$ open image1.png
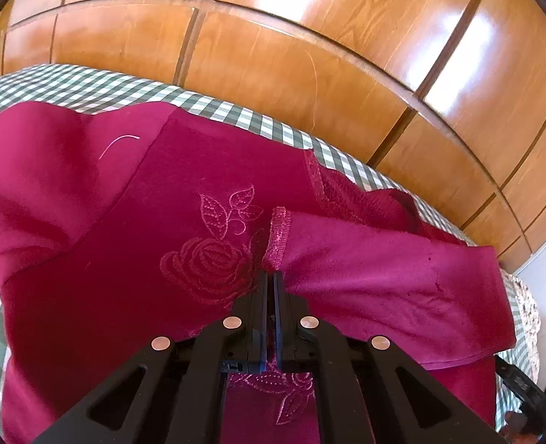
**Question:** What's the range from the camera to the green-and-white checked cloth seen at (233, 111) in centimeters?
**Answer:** Roughly 26 centimetres from the viewpoint.

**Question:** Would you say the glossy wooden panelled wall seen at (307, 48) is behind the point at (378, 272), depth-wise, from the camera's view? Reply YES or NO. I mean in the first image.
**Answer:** YES.

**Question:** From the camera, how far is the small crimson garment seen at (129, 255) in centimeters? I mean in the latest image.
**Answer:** About 9 centimetres.

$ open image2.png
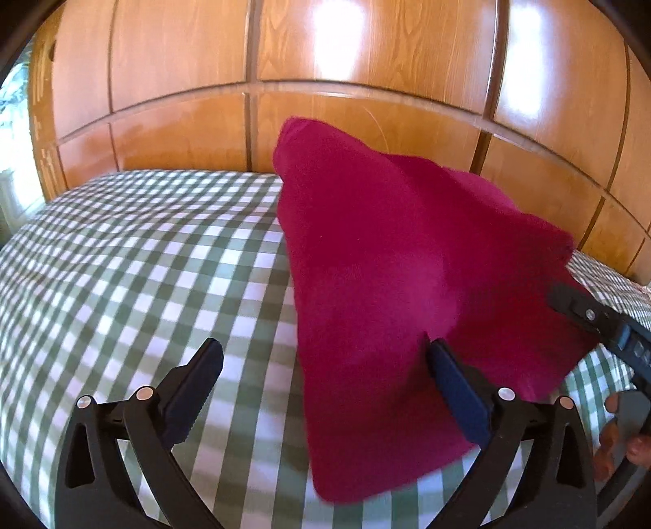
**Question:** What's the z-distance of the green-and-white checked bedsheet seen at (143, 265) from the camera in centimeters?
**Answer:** That's 19 centimetres.

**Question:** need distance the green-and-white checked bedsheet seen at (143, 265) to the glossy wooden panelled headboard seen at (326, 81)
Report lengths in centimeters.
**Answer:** It's about 35 centimetres.

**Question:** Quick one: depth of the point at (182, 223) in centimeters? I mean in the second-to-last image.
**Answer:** 11 centimetres.

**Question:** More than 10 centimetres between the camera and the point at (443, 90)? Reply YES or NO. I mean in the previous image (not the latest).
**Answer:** YES.

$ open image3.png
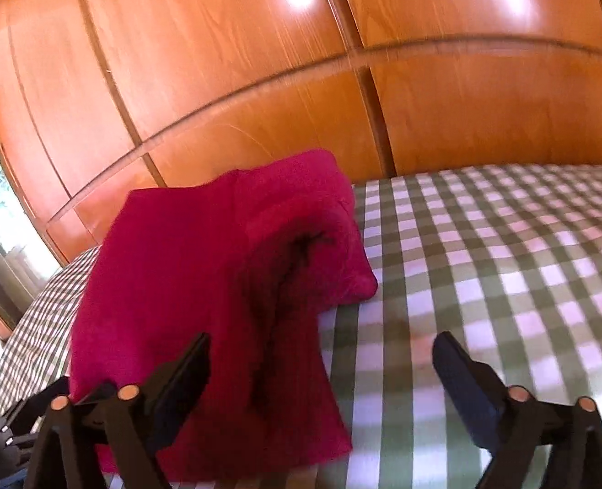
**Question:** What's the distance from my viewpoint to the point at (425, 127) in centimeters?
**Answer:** 31 centimetres, roughly.

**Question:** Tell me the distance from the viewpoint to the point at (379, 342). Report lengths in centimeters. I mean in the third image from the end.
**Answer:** I'd say 6 centimetres.

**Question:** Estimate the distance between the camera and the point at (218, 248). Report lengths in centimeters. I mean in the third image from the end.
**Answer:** Around 12 centimetres.

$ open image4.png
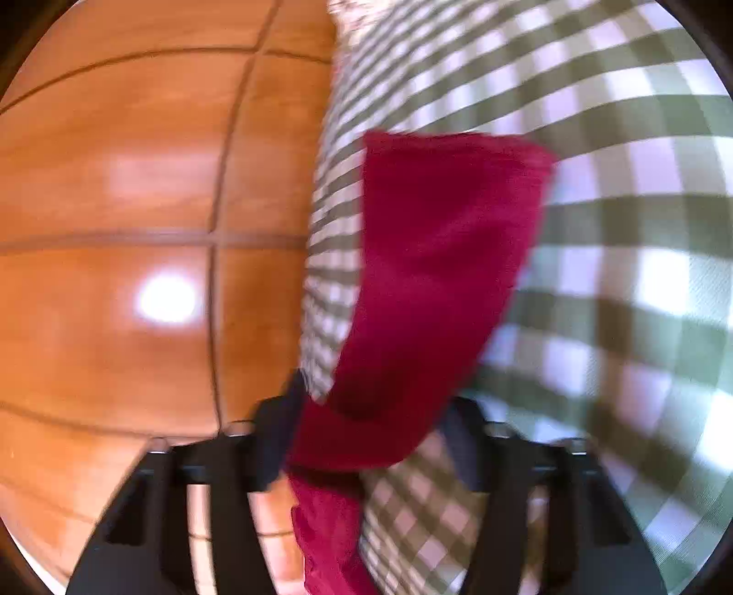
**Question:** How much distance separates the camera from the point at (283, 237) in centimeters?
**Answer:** The depth is 48 centimetres.

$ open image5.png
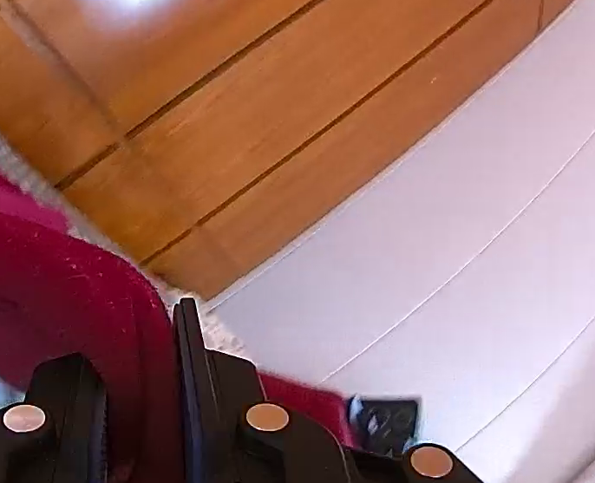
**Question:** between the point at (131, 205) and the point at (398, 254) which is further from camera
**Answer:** The point at (398, 254) is the farther one.

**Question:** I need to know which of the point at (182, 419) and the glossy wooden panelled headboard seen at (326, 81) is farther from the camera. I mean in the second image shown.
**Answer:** The glossy wooden panelled headboard seen at (326, 81) sits farther back.

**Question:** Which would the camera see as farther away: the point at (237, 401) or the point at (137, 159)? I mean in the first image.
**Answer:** The point at (137, 159) is the more distant one.

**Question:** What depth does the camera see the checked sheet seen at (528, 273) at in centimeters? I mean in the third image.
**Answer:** It's about 13 centimetres away.

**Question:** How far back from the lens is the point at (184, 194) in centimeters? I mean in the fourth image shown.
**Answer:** The camera is 36 centimetres from the point at (184, 194).

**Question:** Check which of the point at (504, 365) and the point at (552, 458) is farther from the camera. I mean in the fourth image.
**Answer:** I'd go with the point at (504, 365).

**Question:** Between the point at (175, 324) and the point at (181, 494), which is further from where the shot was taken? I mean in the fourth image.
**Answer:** The point at (175, 324) sits farther back.

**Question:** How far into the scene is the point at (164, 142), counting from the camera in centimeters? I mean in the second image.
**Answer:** Approximately 38 centimetres.

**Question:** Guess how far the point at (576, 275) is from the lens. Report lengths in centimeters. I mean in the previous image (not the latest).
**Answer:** 6 centimetres from the camera.

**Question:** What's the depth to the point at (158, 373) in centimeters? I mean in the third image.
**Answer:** The depth is 8 centimetres.

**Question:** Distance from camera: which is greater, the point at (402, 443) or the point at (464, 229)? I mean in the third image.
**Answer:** The point at (464, 229) is the more distant one.

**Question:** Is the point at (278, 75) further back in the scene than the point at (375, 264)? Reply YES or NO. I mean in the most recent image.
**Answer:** NO.

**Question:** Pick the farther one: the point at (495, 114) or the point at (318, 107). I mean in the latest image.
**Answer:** The point at (495, 114) is the more distant one.

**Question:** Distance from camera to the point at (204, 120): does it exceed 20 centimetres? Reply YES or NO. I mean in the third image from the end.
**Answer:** YES.

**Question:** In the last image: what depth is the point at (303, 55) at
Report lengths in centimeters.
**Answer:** The depth is 111 centimetres.

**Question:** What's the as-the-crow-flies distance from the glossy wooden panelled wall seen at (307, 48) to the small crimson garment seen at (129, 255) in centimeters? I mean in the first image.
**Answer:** ~35 centimetres

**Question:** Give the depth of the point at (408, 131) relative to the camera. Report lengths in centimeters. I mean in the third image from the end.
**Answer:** Depth: 32 centimetres.

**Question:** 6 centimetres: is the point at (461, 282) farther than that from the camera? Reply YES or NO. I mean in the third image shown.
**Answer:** YES.

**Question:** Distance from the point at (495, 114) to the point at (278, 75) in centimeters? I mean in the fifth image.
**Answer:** Around 93 centimetres.

